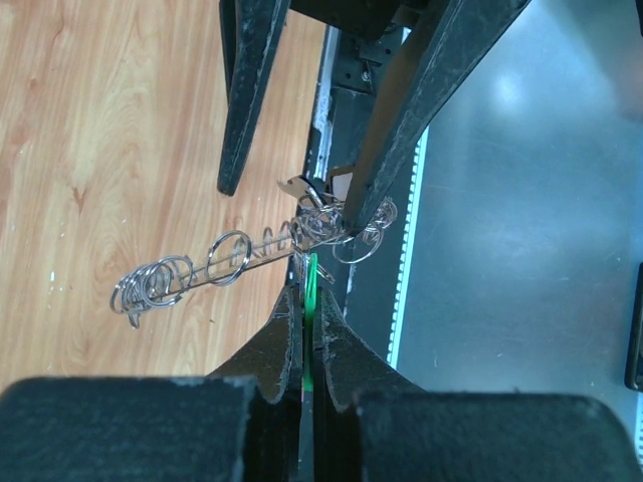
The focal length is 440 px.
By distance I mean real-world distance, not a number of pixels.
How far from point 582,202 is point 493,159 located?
0.443ft

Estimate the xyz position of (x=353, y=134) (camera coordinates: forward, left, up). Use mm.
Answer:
(468, -33, 115)

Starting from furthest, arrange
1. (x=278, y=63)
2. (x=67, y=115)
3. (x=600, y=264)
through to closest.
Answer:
(x=600, y=264)
(x=278, y=63)
(x=67, y=115)

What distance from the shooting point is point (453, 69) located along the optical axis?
0.117 metres

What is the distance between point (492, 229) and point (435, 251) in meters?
0.079

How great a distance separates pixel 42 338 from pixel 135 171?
0.171 m

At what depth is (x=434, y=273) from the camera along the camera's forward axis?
1.574 feet

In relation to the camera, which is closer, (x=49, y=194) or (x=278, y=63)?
(x=49, y=194)

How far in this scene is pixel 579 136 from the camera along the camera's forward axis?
54.8 centimetres

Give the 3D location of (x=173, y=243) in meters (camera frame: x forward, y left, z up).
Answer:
(0.411, 0.142, -0.002)

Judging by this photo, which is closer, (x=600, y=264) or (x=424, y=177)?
(x=424, y=177)

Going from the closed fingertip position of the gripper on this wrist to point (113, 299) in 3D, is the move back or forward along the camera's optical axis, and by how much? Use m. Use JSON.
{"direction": "forward", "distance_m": 0.228}

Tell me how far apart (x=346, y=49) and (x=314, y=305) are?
40.8cm

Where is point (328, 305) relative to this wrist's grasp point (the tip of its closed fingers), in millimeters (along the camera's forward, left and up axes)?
(-22, -6, 0)

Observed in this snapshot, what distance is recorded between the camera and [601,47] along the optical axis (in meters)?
0.568

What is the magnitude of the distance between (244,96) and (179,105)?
338 mm

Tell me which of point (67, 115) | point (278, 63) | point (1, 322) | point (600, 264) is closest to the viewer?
point (1, 322)

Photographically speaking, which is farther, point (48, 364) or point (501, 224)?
point (501, 224)

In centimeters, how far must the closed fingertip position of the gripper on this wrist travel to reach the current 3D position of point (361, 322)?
31.4

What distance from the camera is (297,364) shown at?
0.088 meters

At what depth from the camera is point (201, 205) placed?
42.0 cm

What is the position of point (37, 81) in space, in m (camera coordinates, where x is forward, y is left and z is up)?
(0.387, 0.259, 0.145)

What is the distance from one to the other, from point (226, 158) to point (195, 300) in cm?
31.3

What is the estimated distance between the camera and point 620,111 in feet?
1.871

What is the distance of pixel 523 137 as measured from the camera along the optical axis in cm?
52.5

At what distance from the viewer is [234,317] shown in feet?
1.385

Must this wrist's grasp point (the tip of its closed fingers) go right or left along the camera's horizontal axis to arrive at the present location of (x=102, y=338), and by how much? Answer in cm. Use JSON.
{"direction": "left", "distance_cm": 19.5}
